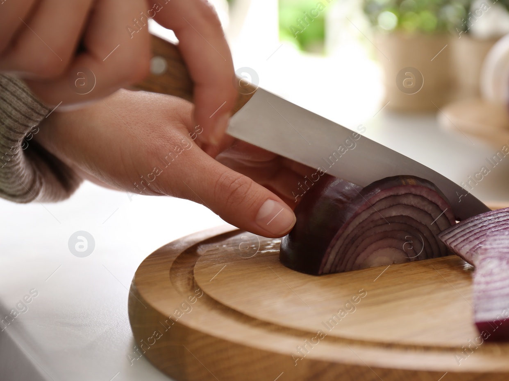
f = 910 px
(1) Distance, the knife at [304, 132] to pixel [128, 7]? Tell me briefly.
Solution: 14.6 cm or so.
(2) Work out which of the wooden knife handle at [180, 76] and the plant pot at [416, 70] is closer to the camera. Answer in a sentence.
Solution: It's the wooden knife handle.
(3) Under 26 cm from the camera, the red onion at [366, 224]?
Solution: Nope.
